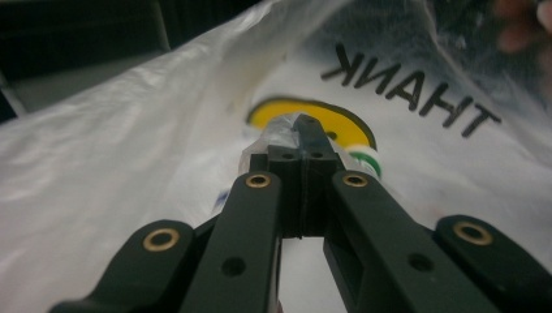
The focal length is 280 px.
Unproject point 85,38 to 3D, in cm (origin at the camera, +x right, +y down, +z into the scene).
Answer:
(-90.8, -56.3, 133.1)

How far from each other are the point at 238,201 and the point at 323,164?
0.03 metres

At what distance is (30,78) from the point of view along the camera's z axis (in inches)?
48.88

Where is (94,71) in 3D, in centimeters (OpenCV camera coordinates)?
(-91.8, -43.3, 141.3)

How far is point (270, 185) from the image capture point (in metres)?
0.07

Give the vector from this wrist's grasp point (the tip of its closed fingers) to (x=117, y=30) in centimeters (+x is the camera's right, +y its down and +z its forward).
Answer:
(-80.7, -63.3, 130.9)

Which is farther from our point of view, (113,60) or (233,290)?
(113,60)

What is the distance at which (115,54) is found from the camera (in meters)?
1.45

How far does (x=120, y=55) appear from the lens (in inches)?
57.92

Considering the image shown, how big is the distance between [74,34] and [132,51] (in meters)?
0.26

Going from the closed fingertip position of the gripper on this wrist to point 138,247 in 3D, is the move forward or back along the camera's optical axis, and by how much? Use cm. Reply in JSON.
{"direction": "back", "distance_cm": 5.6}

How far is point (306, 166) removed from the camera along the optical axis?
0.252ft

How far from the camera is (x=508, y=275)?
0.141 ft

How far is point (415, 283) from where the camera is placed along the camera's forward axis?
0.04 m

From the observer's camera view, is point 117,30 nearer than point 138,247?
No

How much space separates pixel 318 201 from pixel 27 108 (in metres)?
1.67

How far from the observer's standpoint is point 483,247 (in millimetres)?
49

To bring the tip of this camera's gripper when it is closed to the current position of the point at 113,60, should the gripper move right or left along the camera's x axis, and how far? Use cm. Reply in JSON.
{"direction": "left", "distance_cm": 85.0}

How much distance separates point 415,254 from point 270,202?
0.098 feet

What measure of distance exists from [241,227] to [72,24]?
164.1cm

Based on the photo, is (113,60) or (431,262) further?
(113,60)

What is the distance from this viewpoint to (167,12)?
4.830 feet

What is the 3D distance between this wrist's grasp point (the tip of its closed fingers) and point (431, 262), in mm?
69

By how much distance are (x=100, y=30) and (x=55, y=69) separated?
278mm

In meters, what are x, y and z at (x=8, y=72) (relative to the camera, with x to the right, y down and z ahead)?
(-1.125, -0.355, 1.180)
